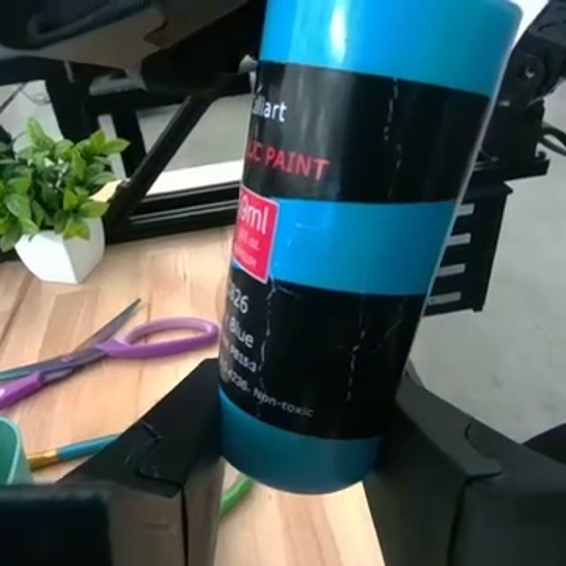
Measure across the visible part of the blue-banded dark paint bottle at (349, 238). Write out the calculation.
Actual size: about 3.1 cm
Endpoints: (236, 221), (442, 252)
Size in the image = sqrt((442 - 236)^2 + (252 - 221)^2) = 208 px
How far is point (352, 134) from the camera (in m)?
0.065
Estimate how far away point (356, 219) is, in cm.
6.9
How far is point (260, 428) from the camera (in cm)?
8.2
